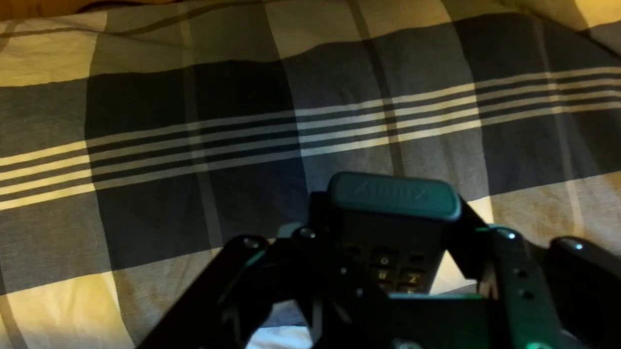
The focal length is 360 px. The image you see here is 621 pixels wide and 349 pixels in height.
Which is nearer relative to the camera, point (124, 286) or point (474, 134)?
point (124, 286)

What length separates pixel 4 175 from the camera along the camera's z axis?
0.881ft

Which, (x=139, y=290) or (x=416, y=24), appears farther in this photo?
(x=416, y=24)

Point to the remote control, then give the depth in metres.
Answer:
(394,197), 0.143 metres

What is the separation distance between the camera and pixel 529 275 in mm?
94

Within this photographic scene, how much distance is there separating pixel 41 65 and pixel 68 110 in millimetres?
60

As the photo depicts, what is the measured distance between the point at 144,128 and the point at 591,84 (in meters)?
0.38

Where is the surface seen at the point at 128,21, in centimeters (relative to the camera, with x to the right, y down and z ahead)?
(-17.7, -14.9, 35.9)

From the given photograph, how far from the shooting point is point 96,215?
0.890 ft

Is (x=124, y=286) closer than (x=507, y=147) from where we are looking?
Yes

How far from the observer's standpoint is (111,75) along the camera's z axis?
0.981 feet

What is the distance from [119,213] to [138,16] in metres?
0.21

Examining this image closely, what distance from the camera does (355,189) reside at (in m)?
0.14

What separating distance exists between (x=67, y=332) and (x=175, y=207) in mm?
121

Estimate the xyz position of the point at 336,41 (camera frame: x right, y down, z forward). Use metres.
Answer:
(0.023, -0.116, 0.318)

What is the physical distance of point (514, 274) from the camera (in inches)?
3.73

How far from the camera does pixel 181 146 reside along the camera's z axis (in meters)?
0.28

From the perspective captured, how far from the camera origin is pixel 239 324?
10.1 centimetres
